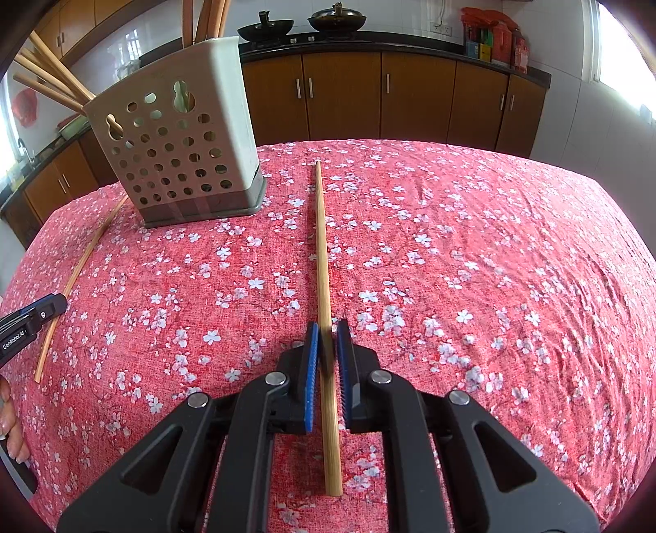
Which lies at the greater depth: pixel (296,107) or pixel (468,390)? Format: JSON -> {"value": "pixel (296,107)"}
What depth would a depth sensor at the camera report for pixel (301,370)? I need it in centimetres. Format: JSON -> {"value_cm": 8.1}
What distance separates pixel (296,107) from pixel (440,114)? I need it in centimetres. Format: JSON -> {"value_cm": 77.1}
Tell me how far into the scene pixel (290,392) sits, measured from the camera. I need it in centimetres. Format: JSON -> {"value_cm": 7.2}
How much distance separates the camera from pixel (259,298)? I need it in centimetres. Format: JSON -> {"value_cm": 14.6}
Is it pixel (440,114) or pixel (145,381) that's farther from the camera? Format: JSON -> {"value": "pixel (440,114)"}
